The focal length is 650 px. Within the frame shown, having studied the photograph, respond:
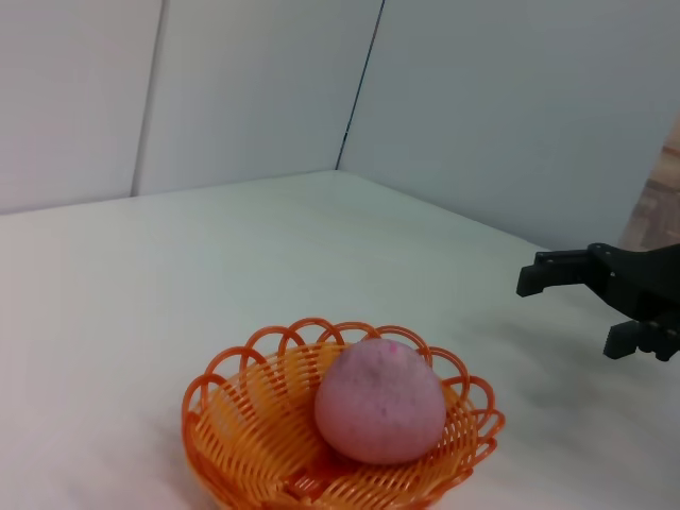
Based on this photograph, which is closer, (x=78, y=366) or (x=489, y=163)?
(x=78, y=366)

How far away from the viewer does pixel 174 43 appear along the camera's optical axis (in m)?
0.517

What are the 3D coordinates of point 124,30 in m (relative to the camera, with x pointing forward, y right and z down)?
(0.470, -0.149, -0.164)

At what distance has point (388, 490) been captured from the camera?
0.923 feet

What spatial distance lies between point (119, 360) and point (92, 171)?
218mm

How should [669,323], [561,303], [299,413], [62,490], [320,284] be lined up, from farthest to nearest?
1. [561,303]
2. [320,284]
3. [669,323]
4. [299,413]
5. [62,490]

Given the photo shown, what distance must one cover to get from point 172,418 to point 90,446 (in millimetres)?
40

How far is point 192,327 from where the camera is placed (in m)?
0.382

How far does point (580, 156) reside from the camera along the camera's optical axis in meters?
0.749

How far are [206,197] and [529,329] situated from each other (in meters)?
0.310

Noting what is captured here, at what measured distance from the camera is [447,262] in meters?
0.623

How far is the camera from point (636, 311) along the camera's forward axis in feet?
1.286

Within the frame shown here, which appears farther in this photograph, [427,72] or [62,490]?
[427,72]

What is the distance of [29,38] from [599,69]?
0.579 meters

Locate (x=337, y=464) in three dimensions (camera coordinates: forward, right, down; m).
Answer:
(0.296, 0.002, 0.094)

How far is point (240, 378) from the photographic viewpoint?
11.82 inches

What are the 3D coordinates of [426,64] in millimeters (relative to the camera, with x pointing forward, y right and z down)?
(787, 113, -235)

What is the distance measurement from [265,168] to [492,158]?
280mm

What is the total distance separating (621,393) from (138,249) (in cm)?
35.4

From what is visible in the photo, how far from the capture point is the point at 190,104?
1.841 ft

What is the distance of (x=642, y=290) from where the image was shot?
1.258ft

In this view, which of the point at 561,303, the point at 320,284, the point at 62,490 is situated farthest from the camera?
the point at 561,303

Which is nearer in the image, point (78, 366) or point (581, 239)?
point (78, 366)
